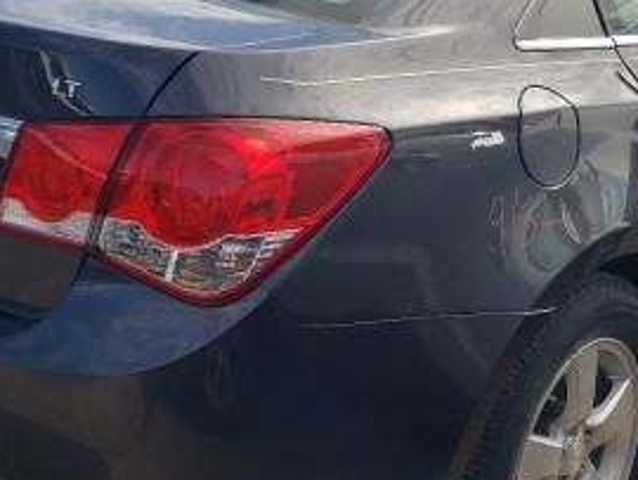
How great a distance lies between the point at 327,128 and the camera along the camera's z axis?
1949mm

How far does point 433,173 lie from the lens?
6.75 feet

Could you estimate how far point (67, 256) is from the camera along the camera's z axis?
194 cm

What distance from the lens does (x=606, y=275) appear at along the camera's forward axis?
2473mm

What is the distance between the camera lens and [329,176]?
194 cm

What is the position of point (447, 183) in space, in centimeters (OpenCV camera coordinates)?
(21, -9, 207)

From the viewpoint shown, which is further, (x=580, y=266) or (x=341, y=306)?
(x=580, y=266)

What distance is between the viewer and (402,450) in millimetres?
2100

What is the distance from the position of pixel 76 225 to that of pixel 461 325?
25.6 inches

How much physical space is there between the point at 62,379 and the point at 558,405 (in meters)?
1.04

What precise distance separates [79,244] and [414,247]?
1.72ft

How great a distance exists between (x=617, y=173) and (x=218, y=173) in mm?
896

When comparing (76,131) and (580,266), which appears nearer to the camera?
(76,131)

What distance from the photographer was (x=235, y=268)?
1881 mm

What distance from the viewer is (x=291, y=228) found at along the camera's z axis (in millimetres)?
1907

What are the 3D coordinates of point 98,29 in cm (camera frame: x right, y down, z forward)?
(-35, -33, 202)

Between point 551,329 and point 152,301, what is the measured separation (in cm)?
79

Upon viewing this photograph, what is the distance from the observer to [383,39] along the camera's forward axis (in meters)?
2.14

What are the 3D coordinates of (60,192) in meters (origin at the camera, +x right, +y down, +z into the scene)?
(-0.39, -0.07, 1.93)

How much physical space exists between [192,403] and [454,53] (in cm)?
77

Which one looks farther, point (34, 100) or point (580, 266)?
point (580, 266)
